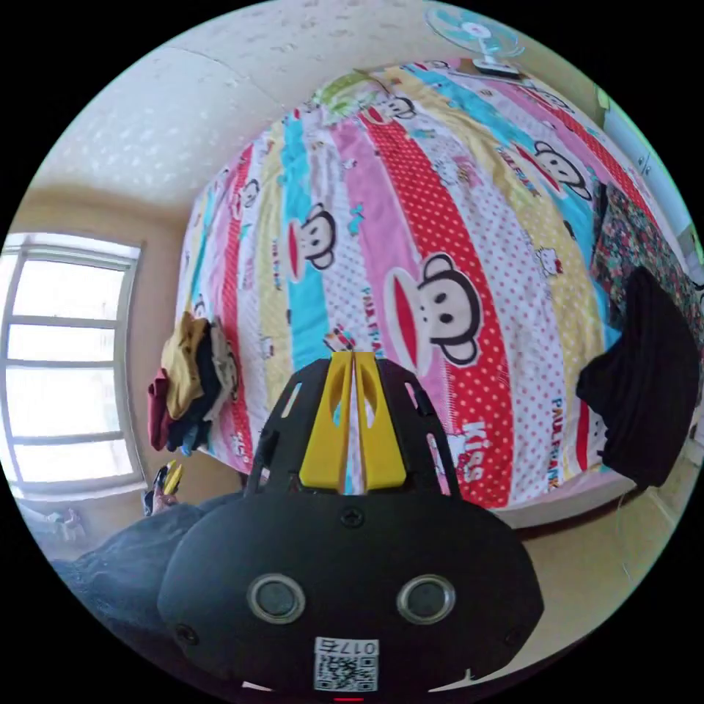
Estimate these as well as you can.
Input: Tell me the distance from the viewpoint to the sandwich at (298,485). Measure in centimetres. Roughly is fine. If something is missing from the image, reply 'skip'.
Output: skip
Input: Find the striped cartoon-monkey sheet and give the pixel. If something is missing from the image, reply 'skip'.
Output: (440,220)
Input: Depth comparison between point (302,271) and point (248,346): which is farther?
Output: Point (248,346).
